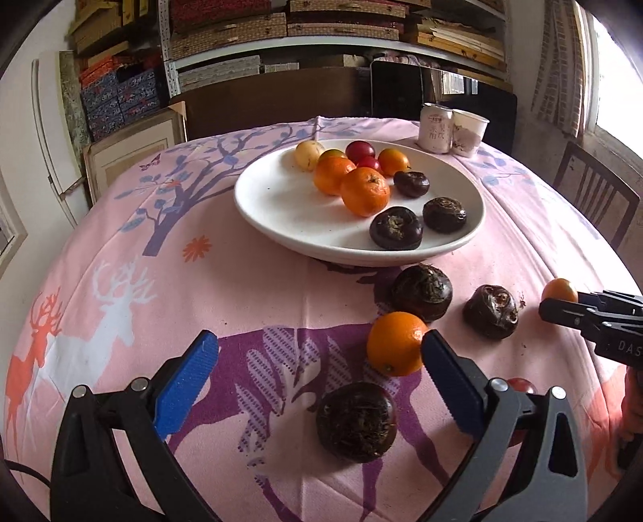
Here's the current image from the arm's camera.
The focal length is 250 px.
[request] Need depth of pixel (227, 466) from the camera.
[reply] 0.09 metres
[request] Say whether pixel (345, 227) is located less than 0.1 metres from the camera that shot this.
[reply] no
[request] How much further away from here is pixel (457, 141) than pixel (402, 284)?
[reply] 0.21 metres
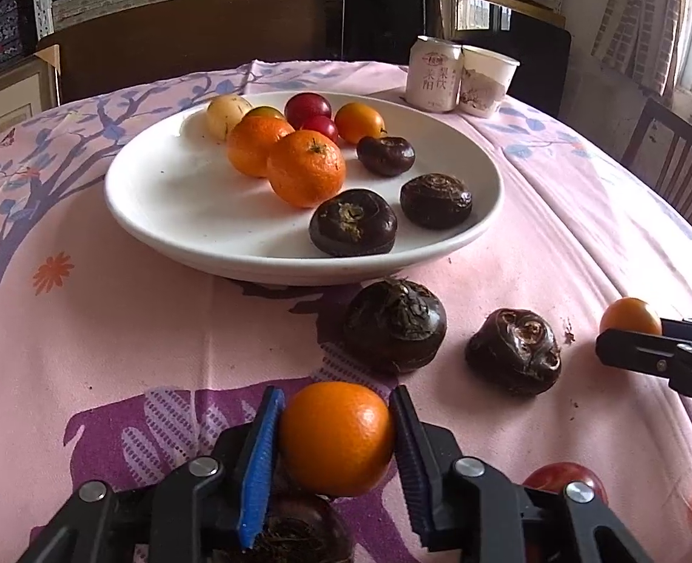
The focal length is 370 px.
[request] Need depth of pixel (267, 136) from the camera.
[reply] 0.22 metres
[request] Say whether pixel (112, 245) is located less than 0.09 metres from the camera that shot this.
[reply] no
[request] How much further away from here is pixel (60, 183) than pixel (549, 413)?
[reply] 0.10 metres
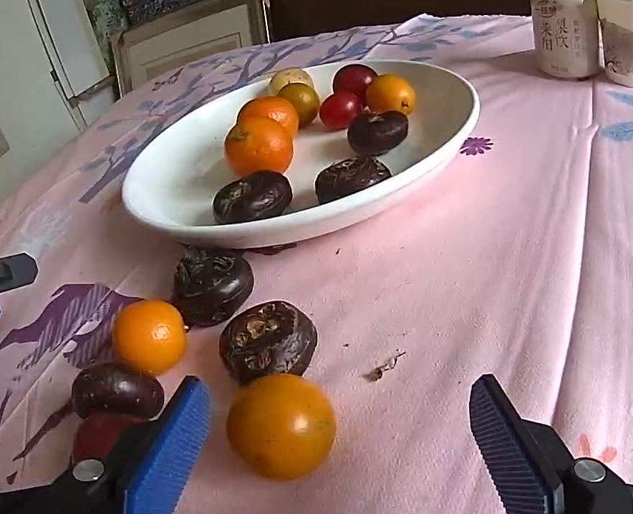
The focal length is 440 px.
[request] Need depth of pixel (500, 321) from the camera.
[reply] 0.17 metres
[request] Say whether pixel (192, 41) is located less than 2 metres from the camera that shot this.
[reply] yes
